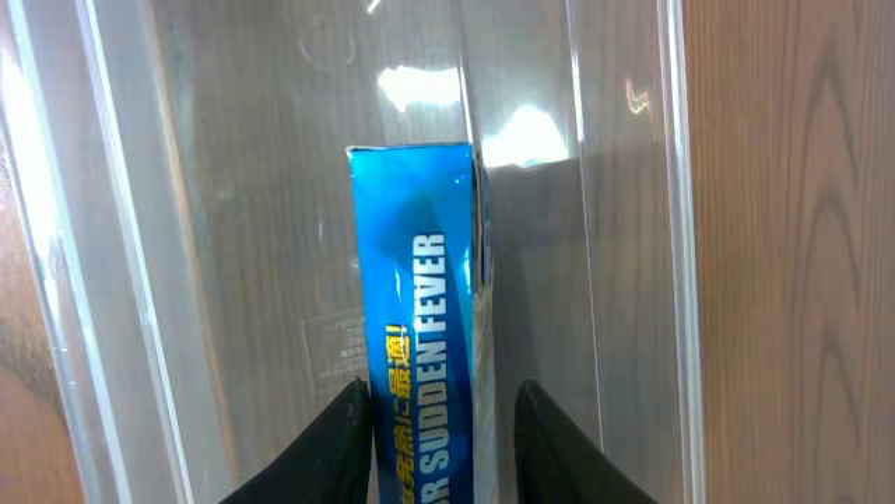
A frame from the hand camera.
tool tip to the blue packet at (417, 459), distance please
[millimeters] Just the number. 16
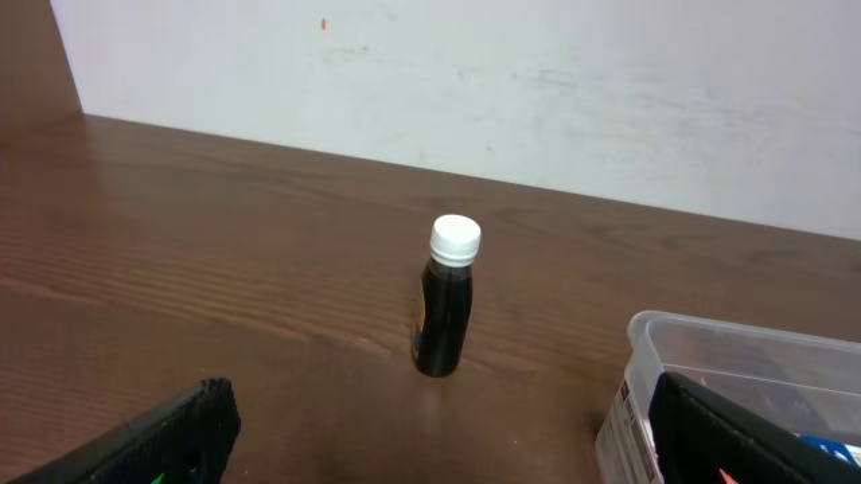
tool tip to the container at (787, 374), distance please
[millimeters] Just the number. 259
